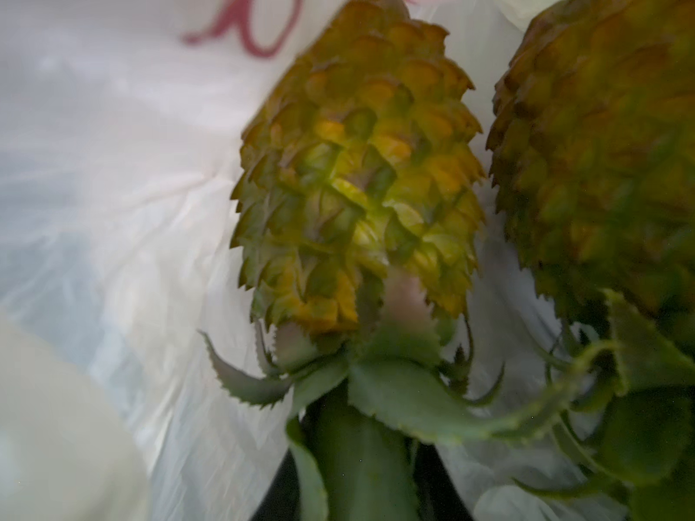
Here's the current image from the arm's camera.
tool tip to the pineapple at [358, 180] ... 0.073 meters.
